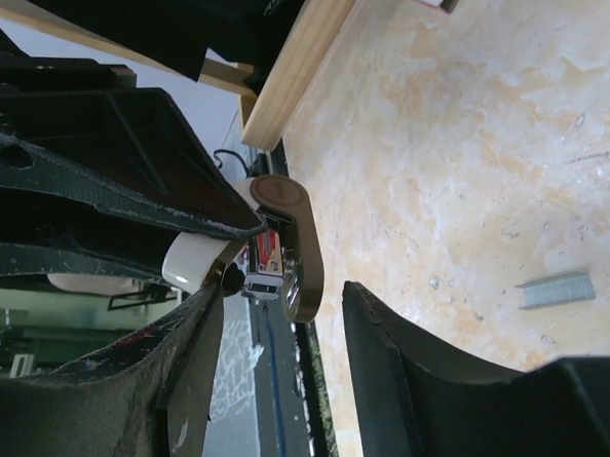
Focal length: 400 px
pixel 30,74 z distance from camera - 14.3 centimetres
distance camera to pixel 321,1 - 43.8 centimetres
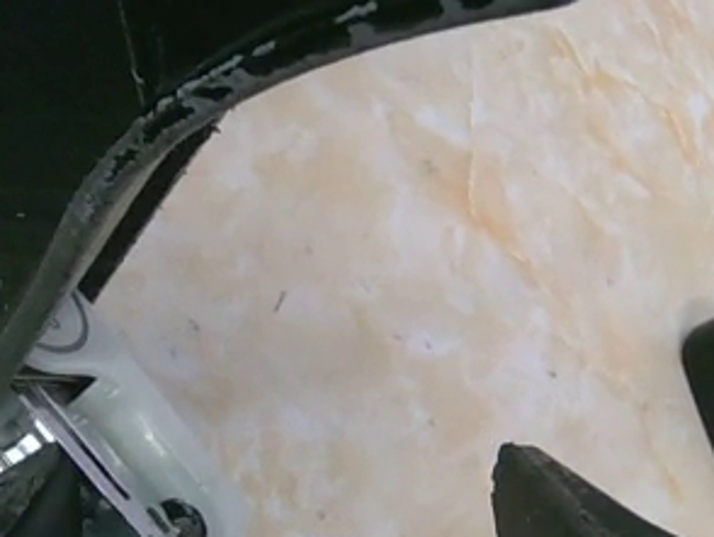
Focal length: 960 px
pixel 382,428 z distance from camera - 30.3 centimetres
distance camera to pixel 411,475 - 30.4 centimetres
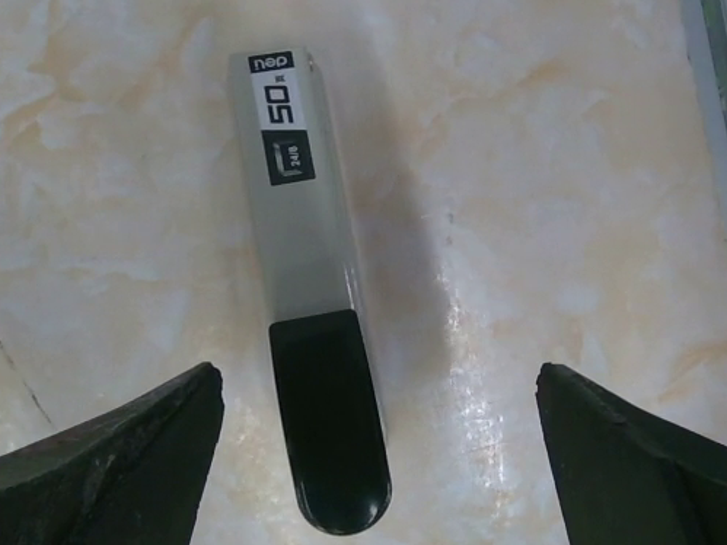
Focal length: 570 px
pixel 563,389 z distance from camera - 12.5 centimetres
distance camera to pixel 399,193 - 21.0 centimetres
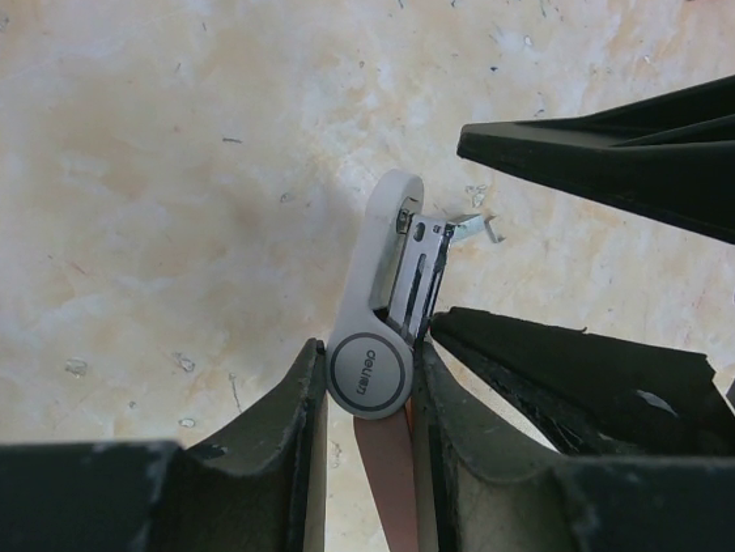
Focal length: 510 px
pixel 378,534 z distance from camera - 24.5 centimetres
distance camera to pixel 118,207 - 19.2 centimetres
